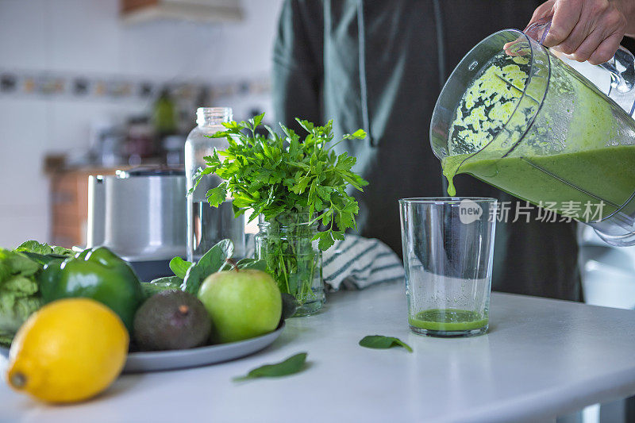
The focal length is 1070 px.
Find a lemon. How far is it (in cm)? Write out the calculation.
Position in the image: (68, 351)
Edge pixels: (6, 378), (124, 327)
Span in pixels = √((124 - 6)² + (378 - 327)²) = 129 px
True span ≈ 10.3 cm
Distance = focal length · true span / span in pixels = 1070 · 10.3 / 129 = 85.4 cm
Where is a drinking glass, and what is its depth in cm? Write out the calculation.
Position in the image: (448, 263)
Edge pixels: (447, 198), (448, 335)
Span in pixels = √((448 - 447)² + (335 - 198)²) = 137 px
True span ≈ 13.4 cm
Distance = focal length · true span / span in pixels = 1070 · 13.4 / 137 = 104.7 cm
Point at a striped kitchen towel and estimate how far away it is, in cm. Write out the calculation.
Position in the image: (356, 263)
Edge pixels: (247, 252), (402, 267)
Span in pixels = √((402 - 247)² + (267 - 252)²) = 156 px
True span ≈ 19.1 cm
Distance = focal length · true span / span in pixels = 1070 · 19.1 / 156 = 131.0 cm
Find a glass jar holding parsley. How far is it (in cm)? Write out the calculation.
Position in the image: (287, 198)
Edge pixels: (257, 117), (321, 307)
Span in pixels = √((321 - 257)² + (307 - 117)²) = 200 px
True span ≈ 21.3 cm
Distance = focal length · true span / span in pixels = 1070 · 21.3 / 200 = 114.0 cm
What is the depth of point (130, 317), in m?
0.958
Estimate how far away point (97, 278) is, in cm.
94.1
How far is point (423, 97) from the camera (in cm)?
161.7
